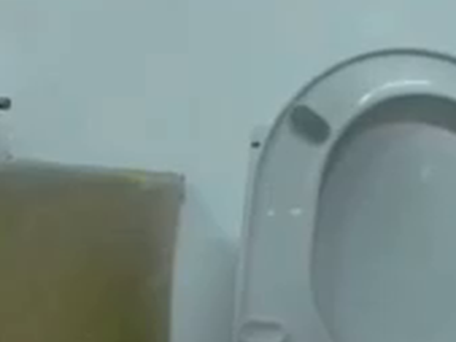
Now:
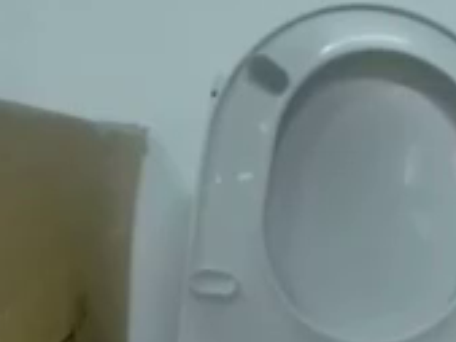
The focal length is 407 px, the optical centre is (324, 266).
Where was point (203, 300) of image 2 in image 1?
out of view
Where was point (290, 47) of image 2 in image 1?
[329, 95]
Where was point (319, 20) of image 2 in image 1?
[357, 66]
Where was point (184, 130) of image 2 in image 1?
[226, 182]
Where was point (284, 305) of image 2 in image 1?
out of view
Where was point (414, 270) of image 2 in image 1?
out of view
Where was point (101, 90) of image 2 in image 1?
[137, 139]
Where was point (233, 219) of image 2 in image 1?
[280, 270]
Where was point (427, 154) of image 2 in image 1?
out of view
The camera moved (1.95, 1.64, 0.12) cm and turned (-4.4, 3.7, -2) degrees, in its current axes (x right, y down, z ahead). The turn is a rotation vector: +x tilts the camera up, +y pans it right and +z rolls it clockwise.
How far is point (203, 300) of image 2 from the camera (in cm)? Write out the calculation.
Match in image 1: out of view, so can't triangulate
Depth by eye ~ 36.2 cm
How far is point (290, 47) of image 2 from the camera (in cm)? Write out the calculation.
Match in image 1: (329, 95)
Lens distortion: too large to triangulate
Depth by eye ~ 35.5 cm
